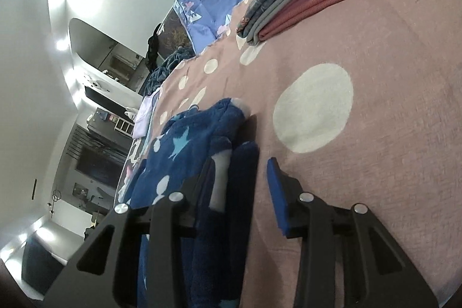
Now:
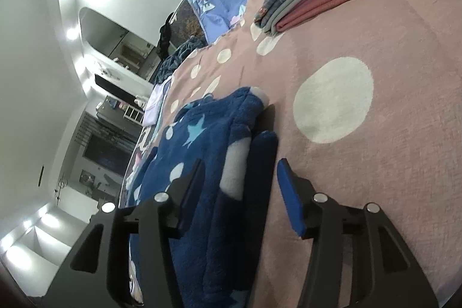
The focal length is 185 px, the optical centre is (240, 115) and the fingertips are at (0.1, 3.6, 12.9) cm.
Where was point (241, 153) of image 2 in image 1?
[222, 165]
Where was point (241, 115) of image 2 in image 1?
[221, 127]
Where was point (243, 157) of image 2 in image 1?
[224, 169]
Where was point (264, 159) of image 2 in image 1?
[245, 171]
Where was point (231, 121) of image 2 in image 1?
[211, 133]
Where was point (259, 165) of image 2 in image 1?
[241, 176]
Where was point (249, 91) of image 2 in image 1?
[230, 103]
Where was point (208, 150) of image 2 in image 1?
[190, 162]
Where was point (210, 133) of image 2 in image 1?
[193, 146]
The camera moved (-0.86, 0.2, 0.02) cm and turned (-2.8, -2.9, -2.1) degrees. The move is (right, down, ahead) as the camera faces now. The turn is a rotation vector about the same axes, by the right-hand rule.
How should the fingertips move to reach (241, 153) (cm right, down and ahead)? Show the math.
Same point in image 1: (222, 165)
Lens distortion: small
Corrected for the turn = (222, 165) rotated by (2.8, 2.9, 2.1) degrees = (230, 155)
Parallax in x = 230 - 241 = -11 px
Pixels from centre = 230 - 240 = -10 px
Depth = (focal length · move right - pixels from centre · move ahead) / parallax = (185 · (-0.86) - (-10) · 0.02) / (-11) = (-159.1 - (-0.2)) / (-11) = -158.9 / (-11) = 14.4 cm
Right of the camera = (x - centre x) · depth / focal length = (241 - 240) · 14.4 / 185 = 0.1 cm
Down from the camera = (y - centre y) · depth / focal length = (153 - 115) · 14.4 / 185 = 3.0 cm
From the fingertips = (right, down, depth) - fingertips = (0.1, 3.0, 14.4) - (0.1, 3.6, 12.9) = (0.0, -0.6, 1.5) cm
Would closing now pinch that exact spot? no
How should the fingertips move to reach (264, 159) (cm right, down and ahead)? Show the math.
Same point in image 1: (245, 171)
Lens distortion: small
Corrected for the turn = (245, 171) rotated by (2.8, 2.9, 2.1) degrees = (252, 162)
Parallax in x = 252 - 264 = -12 px
Pixels from centre = 252 - 240 = 12 px
Depth = (focal length · move right - pixels from centre · move ahead) / parallax = (185 · (-0.86) - 12 · 0.02) / (-12) = (-159.1 - 0.24) / (-12) = -159.34 / (-12) = 13.3 cm
Right of the camera ≈ 1.8 cm
Down from the camera ≈ 3.3 cm
From the fingertips = (right, down, depth) - fingertips = (1.8, 3.3, 13.3) - (0.1, 3.6, 12.9) = (1.7, -0.3, 0.4) cm
Would closing now pinch that exact spot? yes
